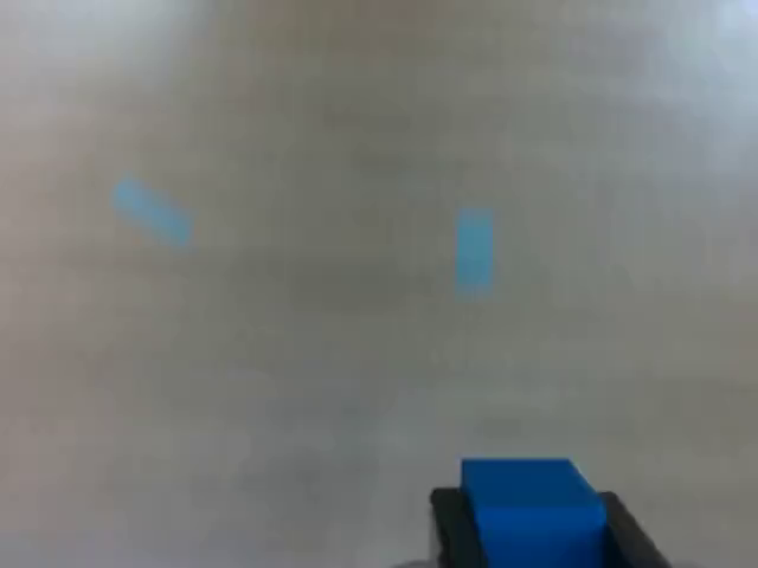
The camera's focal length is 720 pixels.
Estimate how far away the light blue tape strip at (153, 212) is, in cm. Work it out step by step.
Actual size ~ 1.0 cm
Edge pixels: (144, 227), (163, 198)
Size in the image = sqrt((163 - 144)**2 + (227 - 198)**2) = 35 px
Depth = focal length * actual size / size in the image = 720 * 1.0 / 35 = 20.6 cm
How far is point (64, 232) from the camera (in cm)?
20.8
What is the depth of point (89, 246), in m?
0.210
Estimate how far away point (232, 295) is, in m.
0.216
